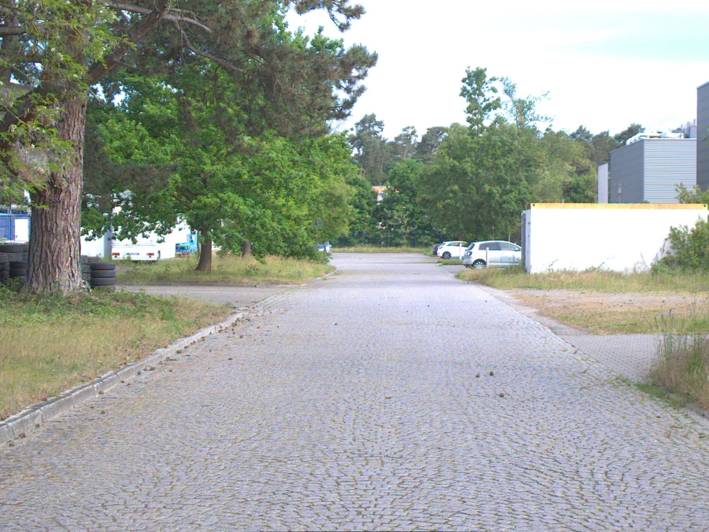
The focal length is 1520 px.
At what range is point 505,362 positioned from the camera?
19.9m

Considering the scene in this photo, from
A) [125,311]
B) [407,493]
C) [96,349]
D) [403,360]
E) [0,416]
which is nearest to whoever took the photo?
[407,493]

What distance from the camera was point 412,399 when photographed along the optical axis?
15.4m

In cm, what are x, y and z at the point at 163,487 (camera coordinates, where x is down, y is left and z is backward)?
(144, 126, -998)

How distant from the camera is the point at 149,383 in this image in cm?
1762

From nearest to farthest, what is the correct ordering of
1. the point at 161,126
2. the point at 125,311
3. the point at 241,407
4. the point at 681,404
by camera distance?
the point at 241,407 → the point at 681,404 → the point at 125,311 → the point at 161,126

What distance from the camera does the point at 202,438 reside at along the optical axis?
12298 mm

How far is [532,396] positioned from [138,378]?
15.5 ft

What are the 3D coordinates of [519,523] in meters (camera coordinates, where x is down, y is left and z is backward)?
(1.45, -0.93, -8.58)

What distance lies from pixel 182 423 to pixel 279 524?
5015 millimetres

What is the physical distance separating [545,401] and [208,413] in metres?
3.49

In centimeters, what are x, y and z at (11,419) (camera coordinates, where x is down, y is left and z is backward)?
(128, 289, -1280)

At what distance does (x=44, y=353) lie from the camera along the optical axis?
54.3ft

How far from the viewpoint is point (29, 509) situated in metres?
9.14

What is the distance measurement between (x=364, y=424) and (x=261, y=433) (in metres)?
1.03

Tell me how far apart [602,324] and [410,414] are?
15966mm

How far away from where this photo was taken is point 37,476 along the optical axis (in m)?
10.6

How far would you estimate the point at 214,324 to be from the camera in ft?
85.8

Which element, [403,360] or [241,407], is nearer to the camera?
[241,407]

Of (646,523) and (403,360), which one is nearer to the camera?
(646,523)

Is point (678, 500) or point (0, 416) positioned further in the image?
point (0, 416)

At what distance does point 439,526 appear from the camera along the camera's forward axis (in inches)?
332

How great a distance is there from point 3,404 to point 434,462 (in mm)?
4241
